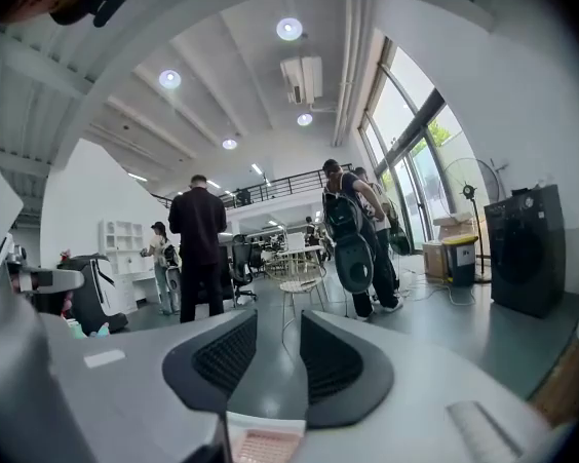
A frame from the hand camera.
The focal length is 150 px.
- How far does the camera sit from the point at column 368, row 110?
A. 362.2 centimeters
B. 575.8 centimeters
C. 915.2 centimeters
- A
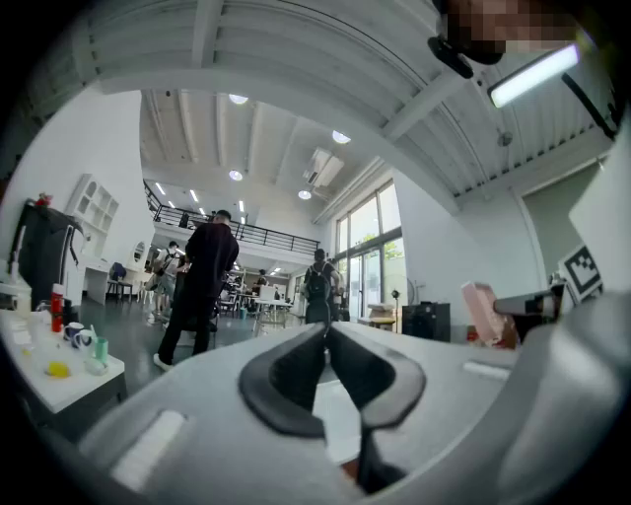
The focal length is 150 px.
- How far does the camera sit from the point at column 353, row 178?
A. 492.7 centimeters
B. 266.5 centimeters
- A
